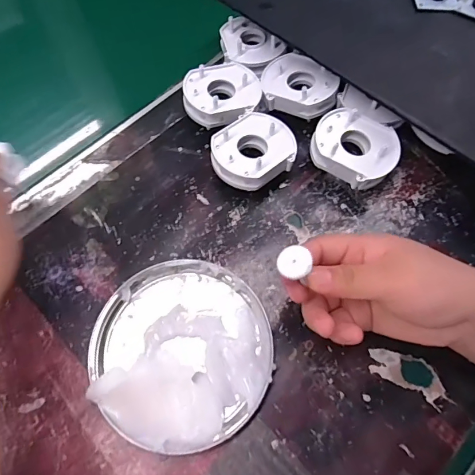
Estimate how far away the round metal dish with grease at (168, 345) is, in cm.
29.3
